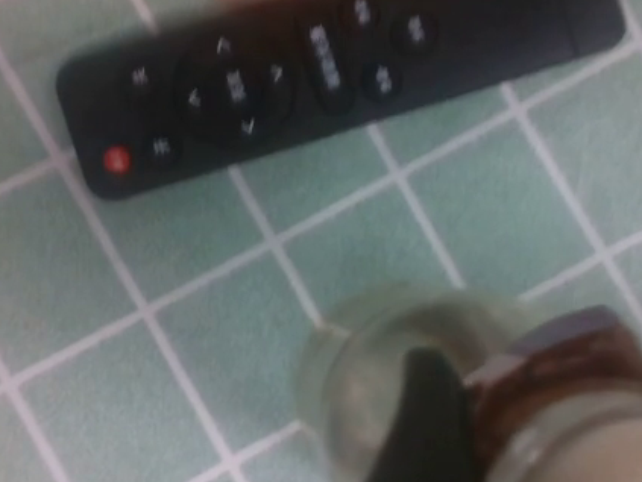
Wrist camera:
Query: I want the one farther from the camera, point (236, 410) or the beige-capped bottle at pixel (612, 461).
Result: Point (236, 410) is further away.
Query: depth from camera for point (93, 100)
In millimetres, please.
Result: Close to 253 mm.
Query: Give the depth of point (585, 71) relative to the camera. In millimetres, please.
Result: Somewhere near 279 mm.
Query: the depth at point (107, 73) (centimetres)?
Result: It's roughly 25.4 cm from the lens.
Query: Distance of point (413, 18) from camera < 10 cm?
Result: No.
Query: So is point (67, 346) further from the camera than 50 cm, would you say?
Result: No.
